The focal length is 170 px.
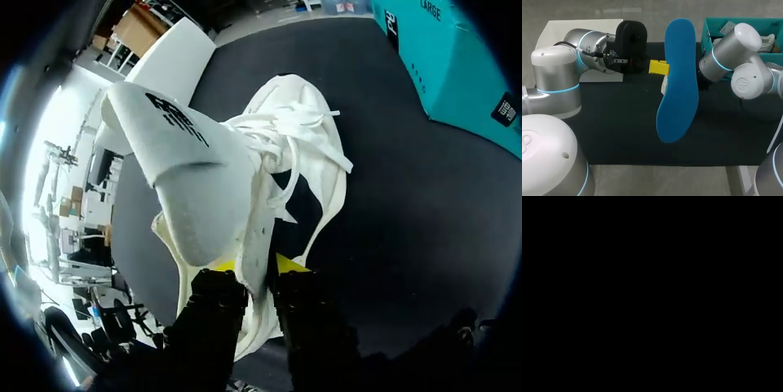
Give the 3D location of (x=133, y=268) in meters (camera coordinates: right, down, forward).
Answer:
(-0.333, 0.195, 0.322)

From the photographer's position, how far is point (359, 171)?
0.495ft

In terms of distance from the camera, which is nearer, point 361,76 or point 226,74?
point 361,76

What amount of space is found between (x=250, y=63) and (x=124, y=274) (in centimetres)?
63.4

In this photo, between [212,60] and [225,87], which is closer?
[225,87]

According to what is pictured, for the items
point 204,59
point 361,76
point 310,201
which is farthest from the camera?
point 204,59

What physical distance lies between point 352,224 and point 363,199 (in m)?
0.03

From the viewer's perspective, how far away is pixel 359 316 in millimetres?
118

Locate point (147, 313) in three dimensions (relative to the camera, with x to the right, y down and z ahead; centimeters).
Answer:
(-143.4, 150.2, 139.2)

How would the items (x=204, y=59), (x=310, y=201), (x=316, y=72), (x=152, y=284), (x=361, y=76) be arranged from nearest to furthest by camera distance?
(x=310, y=201) → (x=361, y=76) → (x=316, y=72) → (x=152, y=284) → (x=204, y=59)

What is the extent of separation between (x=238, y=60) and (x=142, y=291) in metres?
0.57

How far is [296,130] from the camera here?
11.0cm

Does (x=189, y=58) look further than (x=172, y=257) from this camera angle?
Yes

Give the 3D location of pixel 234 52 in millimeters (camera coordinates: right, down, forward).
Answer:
(-64, -321, 296)

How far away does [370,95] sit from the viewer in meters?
0.15

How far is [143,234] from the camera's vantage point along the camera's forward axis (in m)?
0.31

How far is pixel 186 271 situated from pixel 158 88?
31.4cm

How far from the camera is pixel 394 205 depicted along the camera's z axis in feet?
0.42

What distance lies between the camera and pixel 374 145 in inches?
5.79

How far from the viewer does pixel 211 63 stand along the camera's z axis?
1.076 ft

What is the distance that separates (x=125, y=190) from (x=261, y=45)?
0.53 meters

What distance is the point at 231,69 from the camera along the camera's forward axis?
0.28 metres

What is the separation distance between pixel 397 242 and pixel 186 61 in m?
0.47
